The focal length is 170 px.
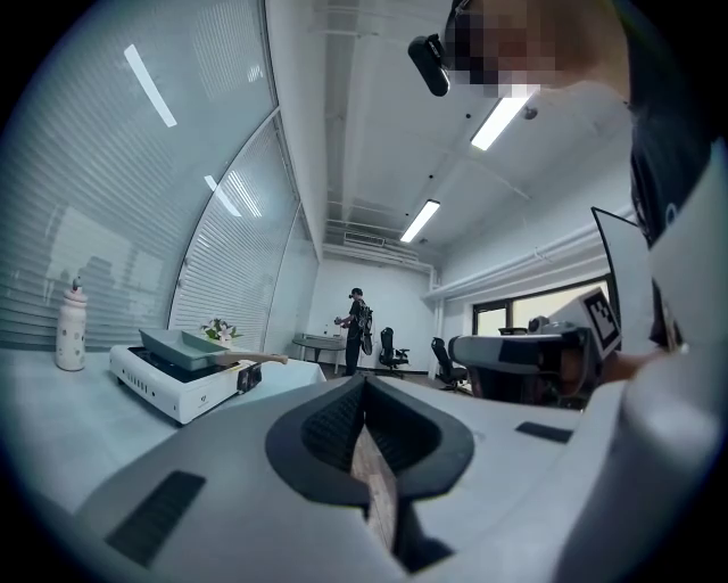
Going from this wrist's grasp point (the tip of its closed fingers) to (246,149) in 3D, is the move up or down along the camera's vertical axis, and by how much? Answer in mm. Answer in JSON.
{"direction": "up", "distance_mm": 874}

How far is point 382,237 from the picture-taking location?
405.5 centimetres

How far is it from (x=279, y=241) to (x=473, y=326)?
13.120 feet

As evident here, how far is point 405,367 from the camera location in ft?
12.918

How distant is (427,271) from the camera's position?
4479 millimetres

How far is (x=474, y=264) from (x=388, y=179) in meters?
2.340

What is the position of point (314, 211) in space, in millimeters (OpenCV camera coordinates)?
(-774, -1297, 2569)

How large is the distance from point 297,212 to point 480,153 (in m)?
2.587

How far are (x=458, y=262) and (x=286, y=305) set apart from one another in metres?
3.639

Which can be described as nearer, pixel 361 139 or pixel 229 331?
pixel 229 331

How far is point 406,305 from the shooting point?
4316 millimetres

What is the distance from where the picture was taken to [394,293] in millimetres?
4343

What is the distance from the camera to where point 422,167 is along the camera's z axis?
2.290 metres

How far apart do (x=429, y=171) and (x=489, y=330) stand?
10.495 feet

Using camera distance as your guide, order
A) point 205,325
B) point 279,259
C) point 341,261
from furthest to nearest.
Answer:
point 341,261 > point 279,259 > point 205,325

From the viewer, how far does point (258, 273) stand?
1296 millimetres

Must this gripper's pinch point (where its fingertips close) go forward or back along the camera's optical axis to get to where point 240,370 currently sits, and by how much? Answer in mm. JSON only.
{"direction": "forward", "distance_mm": 256}

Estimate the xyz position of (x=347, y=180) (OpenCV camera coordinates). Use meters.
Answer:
(-0.260, -1.923, 2.663)

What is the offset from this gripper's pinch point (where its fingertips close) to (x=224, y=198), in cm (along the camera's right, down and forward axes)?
(-74.3, -55.0, 59.5)

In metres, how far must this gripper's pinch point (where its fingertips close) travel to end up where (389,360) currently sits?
4.009

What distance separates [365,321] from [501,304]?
269.3 cm

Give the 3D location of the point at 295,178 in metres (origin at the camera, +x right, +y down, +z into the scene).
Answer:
(-0.688, -1.161, 1.505)

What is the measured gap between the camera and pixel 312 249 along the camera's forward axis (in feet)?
10.222

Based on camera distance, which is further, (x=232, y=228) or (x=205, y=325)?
(x=232, y=228)

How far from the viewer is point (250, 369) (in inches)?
16.25

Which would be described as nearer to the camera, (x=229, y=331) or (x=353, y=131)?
(x=229, y=331)

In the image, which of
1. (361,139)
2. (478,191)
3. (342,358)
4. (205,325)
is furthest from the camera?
(342,358)
